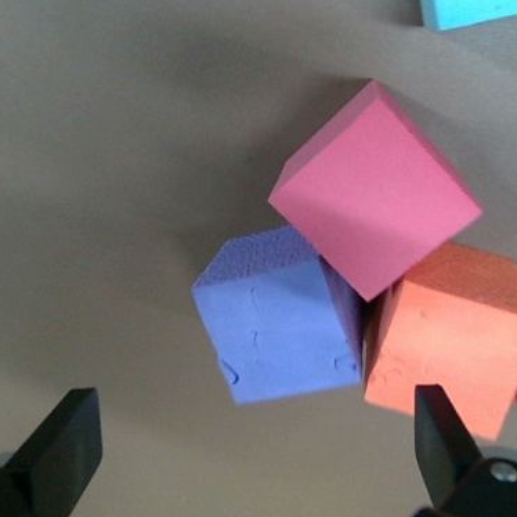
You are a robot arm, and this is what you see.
Sweeping the orange cube seen at (458, 325) away from the purple block seen at (279, 314) means moving it which way in the image, left or right?
right

Suppose the purple block seen at (279, 314) gets towed away from the orange cube seen at (458, 325). Which side of the purple block seen at (279, 314) is at the front, left or right?
left

